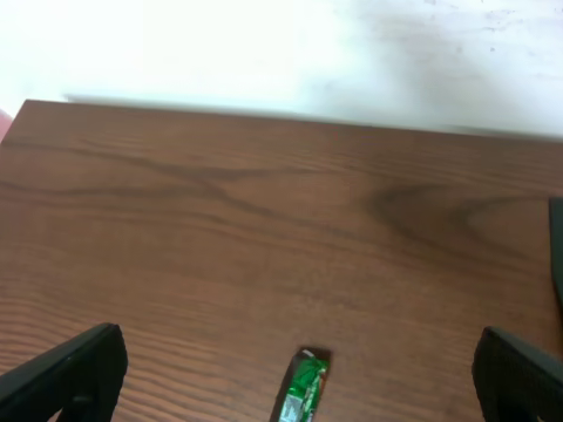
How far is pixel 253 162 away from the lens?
0.454m

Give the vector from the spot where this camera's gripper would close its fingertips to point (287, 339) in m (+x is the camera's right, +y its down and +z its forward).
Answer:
(0.004, 0.090, 0.270)

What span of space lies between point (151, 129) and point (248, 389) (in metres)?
0.341

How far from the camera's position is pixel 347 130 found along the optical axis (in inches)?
17.64

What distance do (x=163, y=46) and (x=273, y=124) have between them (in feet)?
0.511

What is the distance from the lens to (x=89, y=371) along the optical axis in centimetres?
8.2

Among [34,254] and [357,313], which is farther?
[34,254]

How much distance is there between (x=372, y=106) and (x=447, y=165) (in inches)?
4.35

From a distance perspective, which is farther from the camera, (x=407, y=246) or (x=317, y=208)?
(x=317, y=208)

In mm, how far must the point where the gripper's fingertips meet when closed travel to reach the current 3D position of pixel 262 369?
289

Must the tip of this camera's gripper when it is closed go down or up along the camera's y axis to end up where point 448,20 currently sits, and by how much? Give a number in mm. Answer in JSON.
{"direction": "up", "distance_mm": 206}

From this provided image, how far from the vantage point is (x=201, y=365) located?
37.1cm

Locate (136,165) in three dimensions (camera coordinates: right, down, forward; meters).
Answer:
(-0.181, -0.057, 0.484)

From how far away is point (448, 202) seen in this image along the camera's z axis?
389 mm

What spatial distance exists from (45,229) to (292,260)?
310 mm

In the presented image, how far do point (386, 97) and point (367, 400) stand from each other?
0.314 meters

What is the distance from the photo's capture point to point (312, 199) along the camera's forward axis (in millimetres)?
420

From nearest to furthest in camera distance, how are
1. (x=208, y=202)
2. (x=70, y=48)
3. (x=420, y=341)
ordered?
1. (x=420, y=341)
2. (x=208, y=202)
3. (x=70, y=48)

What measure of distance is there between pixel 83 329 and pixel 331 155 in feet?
1.081

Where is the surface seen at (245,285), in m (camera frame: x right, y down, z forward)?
(-0.036, 0.077, 0.395)

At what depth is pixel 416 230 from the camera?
38.4 centimetres

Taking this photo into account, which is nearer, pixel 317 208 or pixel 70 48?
pixel 317 208

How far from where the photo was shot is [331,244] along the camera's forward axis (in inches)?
15.56

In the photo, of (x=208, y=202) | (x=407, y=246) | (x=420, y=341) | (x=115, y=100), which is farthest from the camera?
(x=115, y=100)

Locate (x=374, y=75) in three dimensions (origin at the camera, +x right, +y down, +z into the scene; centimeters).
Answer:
(10.1, -14.6, 40.6)

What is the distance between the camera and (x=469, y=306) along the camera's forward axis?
1.134 feet

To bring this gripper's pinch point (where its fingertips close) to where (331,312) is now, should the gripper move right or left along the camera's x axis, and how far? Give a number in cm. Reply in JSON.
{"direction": "right", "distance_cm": 4.6}
